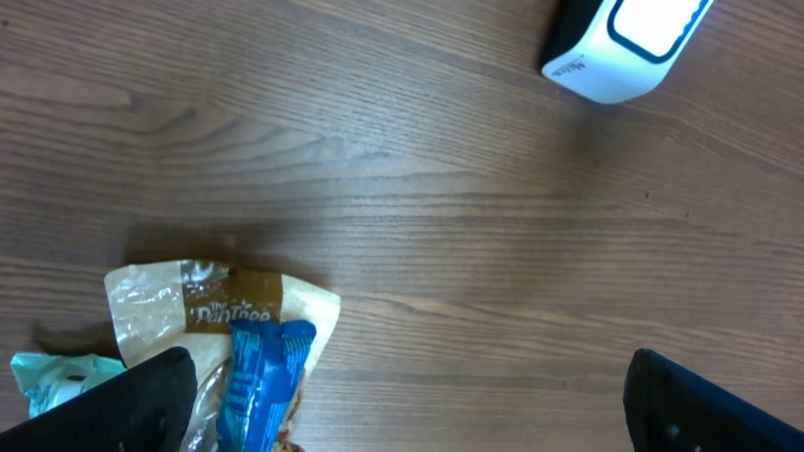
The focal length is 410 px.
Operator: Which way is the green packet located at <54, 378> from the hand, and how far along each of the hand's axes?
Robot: The hand-frame displacement from the fingertips to the green packet located at <54, 378> is 0.223 m to the left, 0.129 m down and 0.118 m forward.
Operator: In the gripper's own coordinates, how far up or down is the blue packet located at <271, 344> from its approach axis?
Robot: The up/down move of the end effector in its own frame that lines it up with the blue packet located at <271, 344> is 0.113 m down.
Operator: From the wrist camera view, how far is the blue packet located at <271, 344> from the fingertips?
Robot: Measured from the fingertips, the blue packet located at <271, 344> is 0.194 m away.
